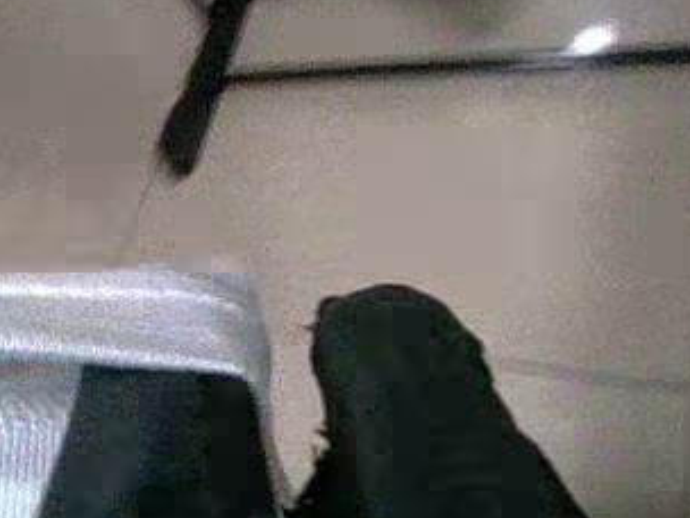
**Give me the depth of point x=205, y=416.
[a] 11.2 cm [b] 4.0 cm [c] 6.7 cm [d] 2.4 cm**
c

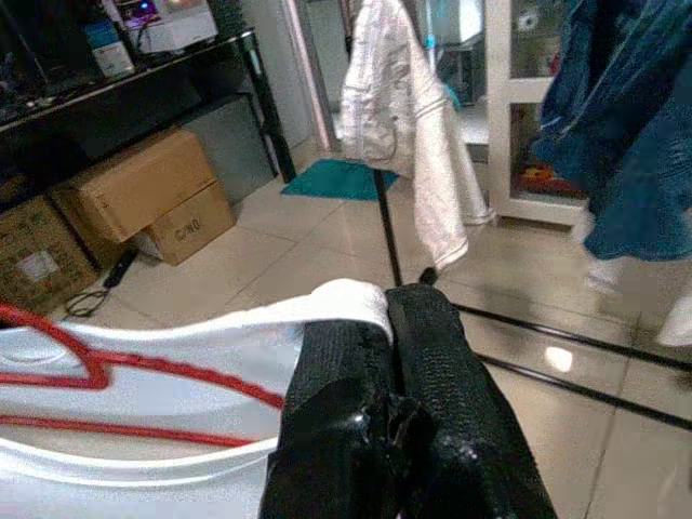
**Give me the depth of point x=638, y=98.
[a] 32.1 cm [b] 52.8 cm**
b

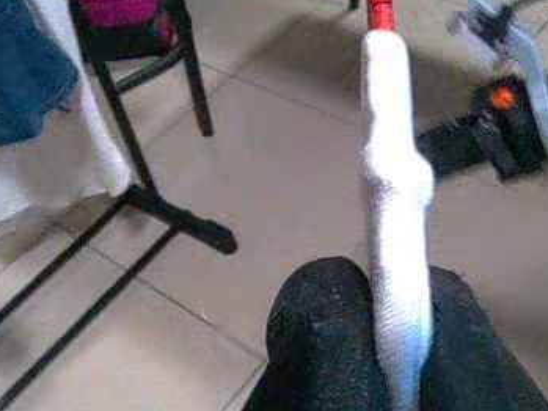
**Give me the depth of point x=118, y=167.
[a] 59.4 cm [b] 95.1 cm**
b

